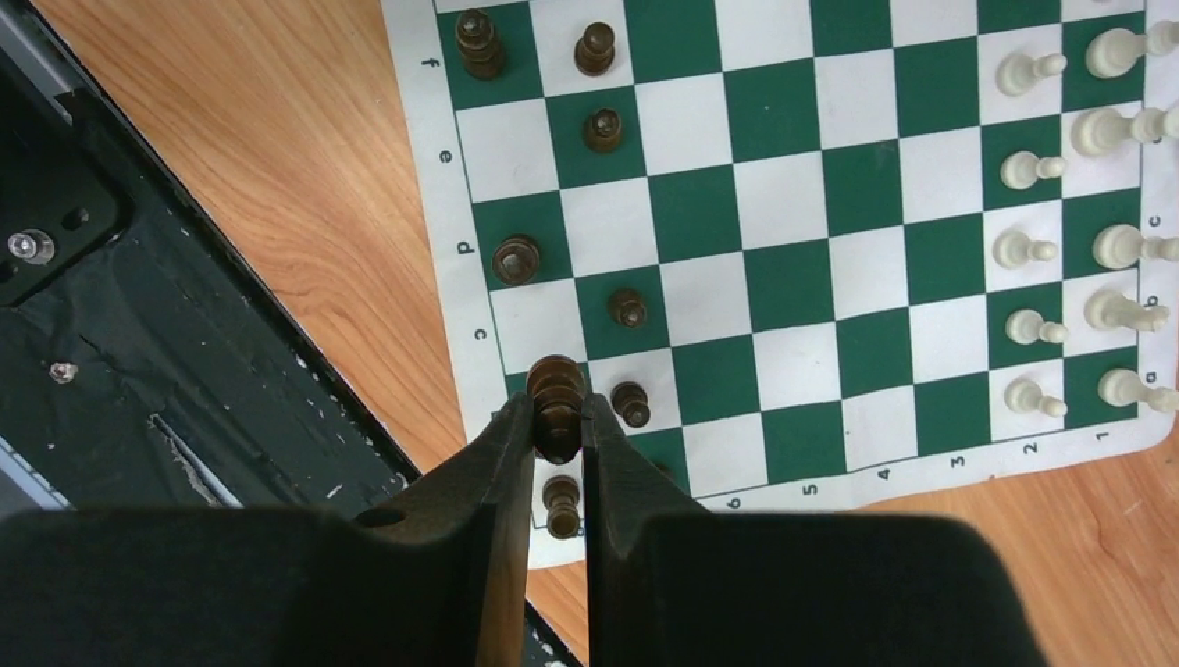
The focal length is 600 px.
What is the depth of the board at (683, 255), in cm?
26.9
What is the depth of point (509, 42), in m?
0.237
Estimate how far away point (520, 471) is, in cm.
10.3
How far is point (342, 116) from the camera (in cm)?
23.8
